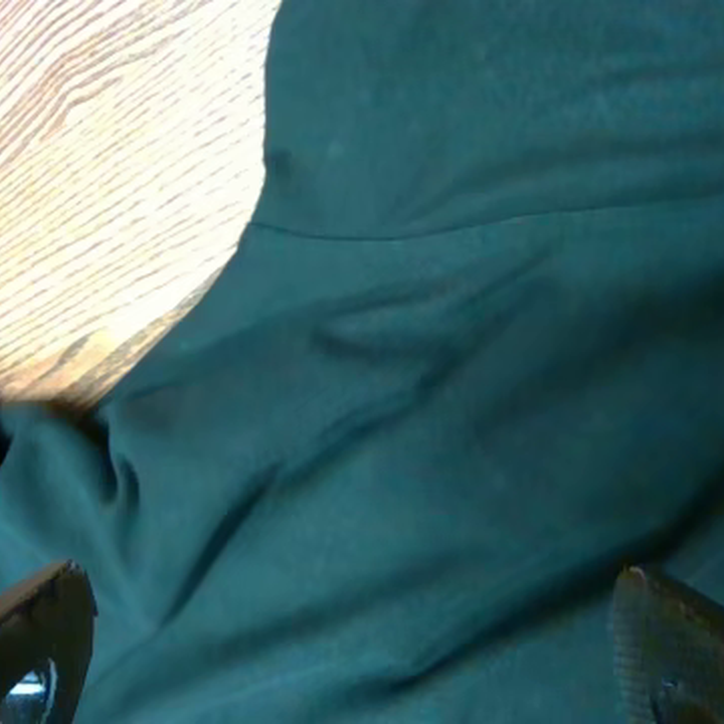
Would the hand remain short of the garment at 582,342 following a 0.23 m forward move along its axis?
No

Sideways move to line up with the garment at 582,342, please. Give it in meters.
Right by 0.067 m

